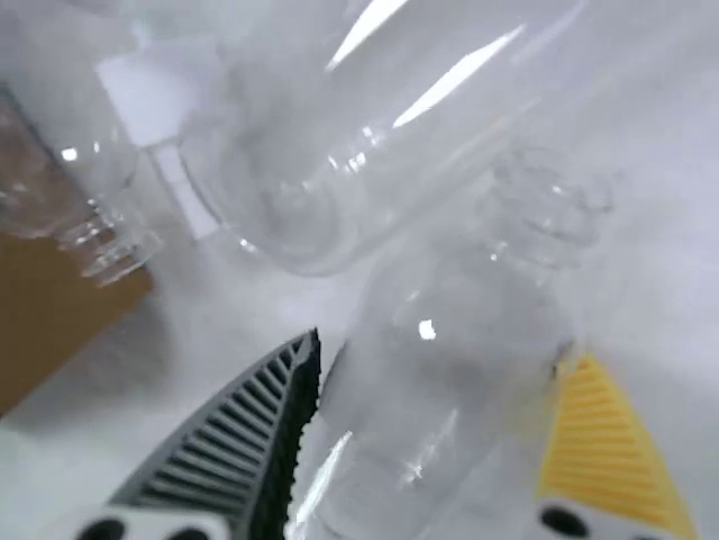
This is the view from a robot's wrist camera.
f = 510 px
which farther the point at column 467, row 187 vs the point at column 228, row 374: the point at column 228, row 374
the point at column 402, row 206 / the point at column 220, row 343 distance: 83 millimetres
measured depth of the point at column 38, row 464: 265 millimetres
